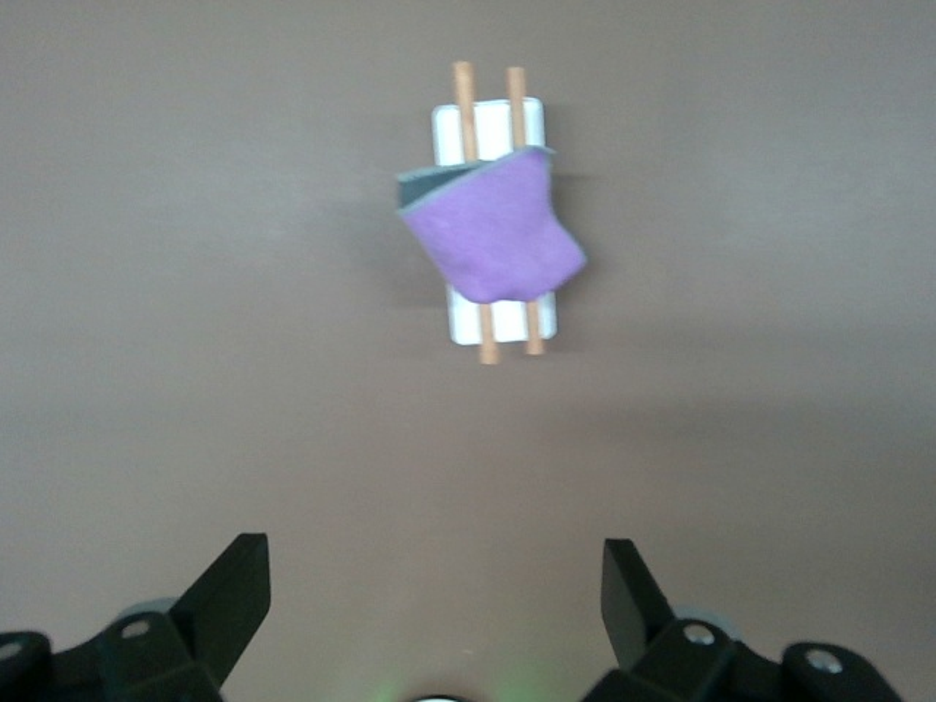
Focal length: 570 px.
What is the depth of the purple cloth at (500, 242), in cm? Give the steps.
Physical size: about 11.3 cm
Edges: (469, 172), (526, 300)
Size in the image = sqrt((526 - 469)^2 + (300 - 172)^2) = 140 px
Distance from the camera = focal length * physical size / size in the image = 570 * 11.3 / 140 = 46.0 cm
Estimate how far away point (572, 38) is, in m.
0.55
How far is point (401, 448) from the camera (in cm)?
63.3
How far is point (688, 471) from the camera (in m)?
0.62
